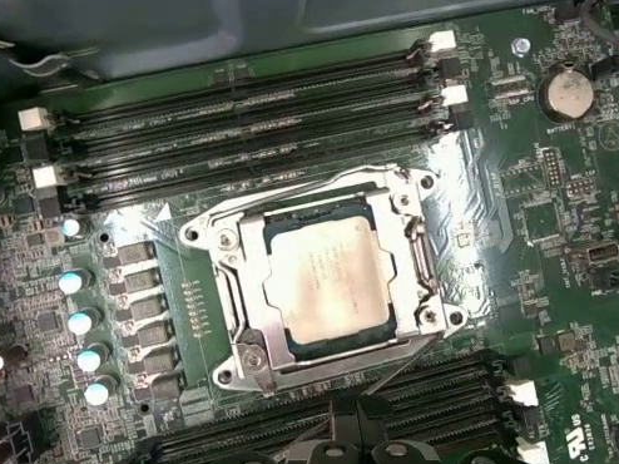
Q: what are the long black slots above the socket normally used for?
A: Holding memory (RAM) modules
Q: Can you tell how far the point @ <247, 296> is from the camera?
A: approximately 18.7 centimetres
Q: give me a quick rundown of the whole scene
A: A green motherboard fills most of the view, with a processor seated in a metal-framed socket near the middle. Long black memory slots run above and below the socket, and a round silver battery is at the upper right. The dark gripper is at the bottom edge, and a grey panel runs along the top.
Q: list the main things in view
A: Motherboard, CPU in socket, memory slots, coin battery, capacitors, gripper
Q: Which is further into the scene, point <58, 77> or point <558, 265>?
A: point <558, 265>
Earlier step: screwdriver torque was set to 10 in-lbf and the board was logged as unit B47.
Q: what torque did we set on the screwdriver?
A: 10 in-lbf
